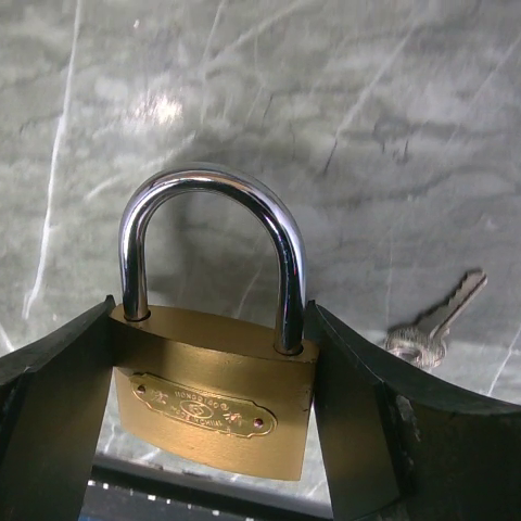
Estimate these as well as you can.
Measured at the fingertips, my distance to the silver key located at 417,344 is 0.073 meters.
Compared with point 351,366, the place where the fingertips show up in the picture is higher.
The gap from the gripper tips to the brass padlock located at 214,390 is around 0.032 meters.
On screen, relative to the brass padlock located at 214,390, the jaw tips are higher.
